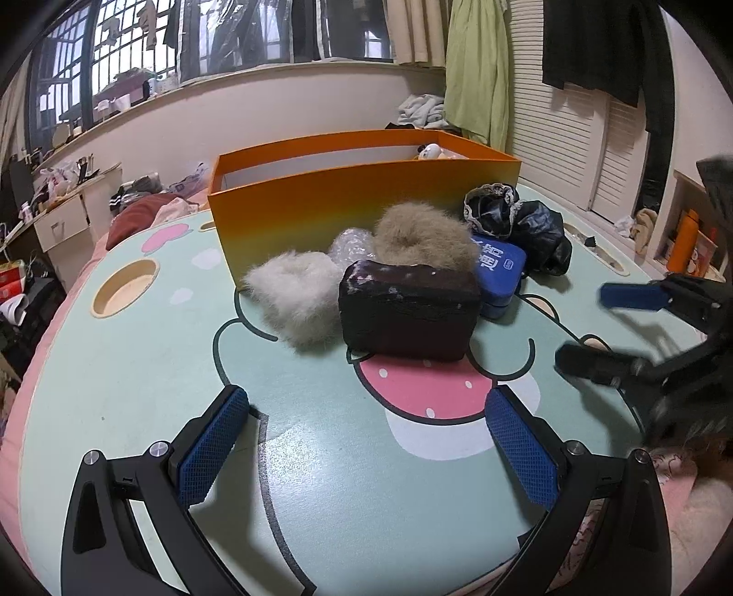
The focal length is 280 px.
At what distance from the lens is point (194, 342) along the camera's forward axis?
5.60 inches

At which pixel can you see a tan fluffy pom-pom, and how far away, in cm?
(426, 239), 13.4 cm

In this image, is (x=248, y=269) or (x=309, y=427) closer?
(x=309, y=427)

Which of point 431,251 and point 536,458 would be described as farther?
point 431,251

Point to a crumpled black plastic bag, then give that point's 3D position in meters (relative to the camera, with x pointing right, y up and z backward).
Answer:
[536, 229], at (0.120, 0.055, -0.166)

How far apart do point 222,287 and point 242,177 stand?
119mm

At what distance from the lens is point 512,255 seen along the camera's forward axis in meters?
0.167

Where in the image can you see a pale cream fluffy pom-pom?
[293, 294]

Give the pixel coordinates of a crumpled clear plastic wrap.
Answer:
(351, 245)

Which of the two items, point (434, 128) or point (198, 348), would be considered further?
point (434, 128)

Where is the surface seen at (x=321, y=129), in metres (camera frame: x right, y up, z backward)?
(-0.226, 0.923, -1.243)

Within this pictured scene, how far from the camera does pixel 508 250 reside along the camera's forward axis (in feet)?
0.562

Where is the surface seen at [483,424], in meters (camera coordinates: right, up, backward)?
(0.051, -0.051, -0.108)

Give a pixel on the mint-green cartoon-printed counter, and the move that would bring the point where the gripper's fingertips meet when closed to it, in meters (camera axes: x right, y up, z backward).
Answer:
(138, 367), offset (-0.135, -0.001, 0.005)

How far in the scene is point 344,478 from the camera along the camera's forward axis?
0.306 feet

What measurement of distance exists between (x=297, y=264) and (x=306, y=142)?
0.165 m

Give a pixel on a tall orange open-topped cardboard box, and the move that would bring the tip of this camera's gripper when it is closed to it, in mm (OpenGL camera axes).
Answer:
(358, 193), offset (-4, 101, -23)

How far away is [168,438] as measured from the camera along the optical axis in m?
0.098

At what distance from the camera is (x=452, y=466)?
9.5 centimetres

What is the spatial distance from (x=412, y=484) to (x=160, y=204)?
3.504 feet

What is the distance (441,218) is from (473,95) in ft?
4.137

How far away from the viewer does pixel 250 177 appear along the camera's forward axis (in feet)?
0.754

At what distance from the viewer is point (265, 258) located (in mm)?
157
